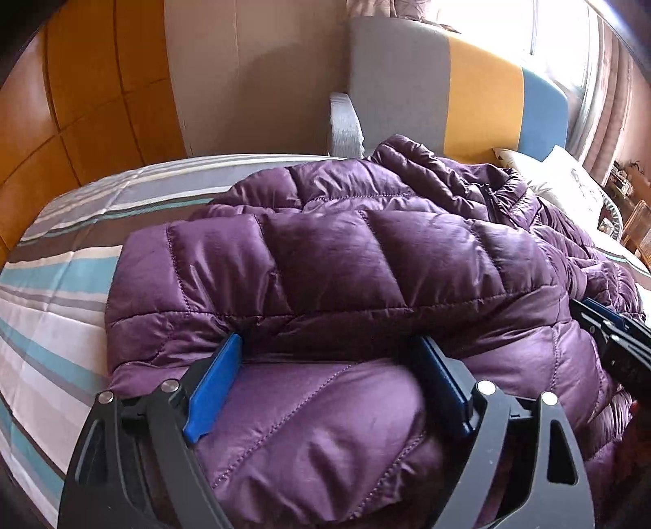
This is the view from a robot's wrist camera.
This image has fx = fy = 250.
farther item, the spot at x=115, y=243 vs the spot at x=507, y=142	the spot at x=507, y=142
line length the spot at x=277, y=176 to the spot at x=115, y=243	18.1cm
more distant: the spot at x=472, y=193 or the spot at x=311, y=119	the spot at x=311, y=119
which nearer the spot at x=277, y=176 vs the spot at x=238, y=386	the spot at x=238, y=386
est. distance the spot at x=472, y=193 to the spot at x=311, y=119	113.3cm
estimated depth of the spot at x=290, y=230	11.6cm
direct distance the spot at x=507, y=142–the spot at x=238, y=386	117.1cm
